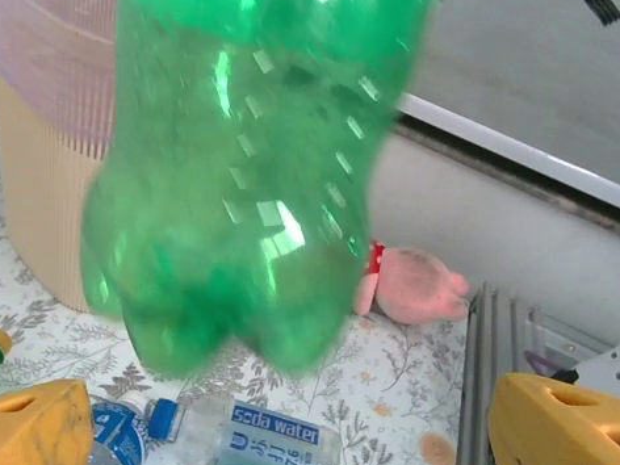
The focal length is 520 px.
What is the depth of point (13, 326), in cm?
49.4
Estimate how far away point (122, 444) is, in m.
0.371
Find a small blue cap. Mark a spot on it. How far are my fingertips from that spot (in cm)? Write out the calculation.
Where the fingertips would meet: pixel (289, 402), depth ≈ 9.3 cm
Small blue cap: pixel (163, 413), depth ≈ 43.1 cm
Ahead = object depth - fingertip depth = 43.1 - 9.3 = 33.8 cm
Right of the fingertips ≈ -9.9 cm
Down from the fingertips ≈ 13.5 cm
Distance = √(ahead² + right² + down²) = √(33.8² + (-9.9)² + 13.5²) = 37.7 cm
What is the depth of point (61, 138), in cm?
40.8
